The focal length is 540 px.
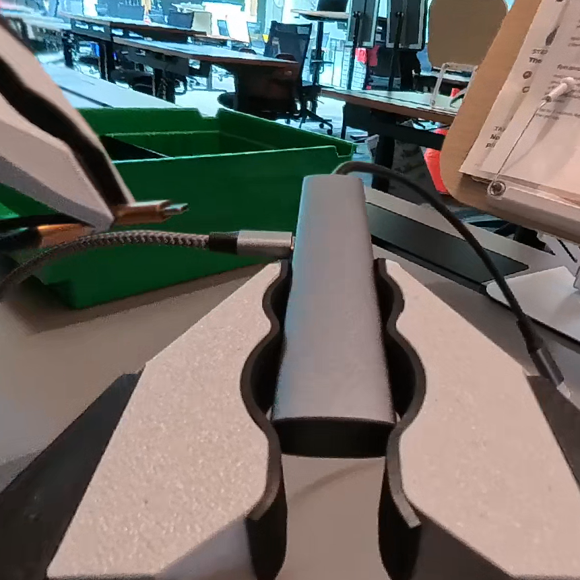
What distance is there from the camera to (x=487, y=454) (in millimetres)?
75

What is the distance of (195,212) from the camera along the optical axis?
41.8 centimetres

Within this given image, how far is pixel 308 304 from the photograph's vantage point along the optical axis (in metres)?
0.115

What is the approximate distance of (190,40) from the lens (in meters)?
4.573

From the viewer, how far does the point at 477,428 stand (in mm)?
80

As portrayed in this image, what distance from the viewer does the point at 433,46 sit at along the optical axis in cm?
204.6

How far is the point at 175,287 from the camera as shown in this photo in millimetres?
435
